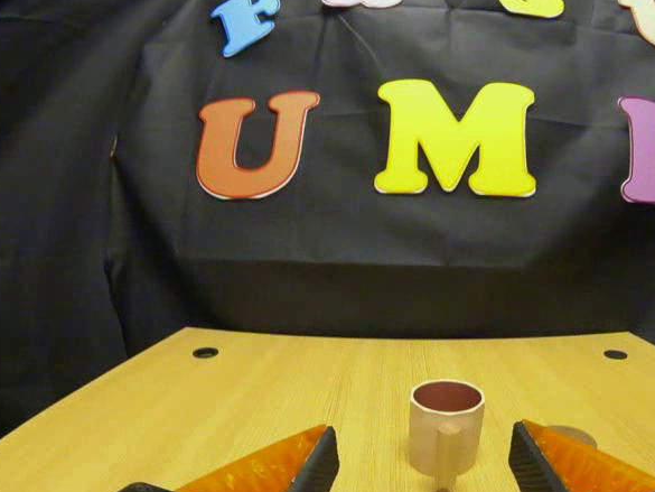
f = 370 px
Camera-to-wooden desktop at (x=274, y=398) range?
The distance from the camera to the wooden desktop at (x=274, y=398) comes out to 45.0 cm.
i need the depth for the surface at (x=632, y=54)
From the viewpoint of this photo, the surface at (x=632, y=54) is 54.3 cm away.
how far away is the cup at (x=446, y=428) from the surface at (x=598, y=107)
The surface at (x=598, y=107) and the cup at (x=446, y=428) are 81.4 cm apart.
From where this photo was taken, how far away is the surface at (x=653, y=452)?
Looking through the camera, the surface at (x=653, y=452) is about 19.7 cm away.
What margin of depth does the surface at (x=439, y=17) have over the surface at (x=176, y=444)?
The front-to-back separation from the surface at (x=176, y=444) back to the surface at (x=439, y=17) is 34.9 cm.
Find the distance between the cup at (x=446, y=428) and the camera.
The distance between the lens and the cup at (x=446, y=428) is 22.9 cm.
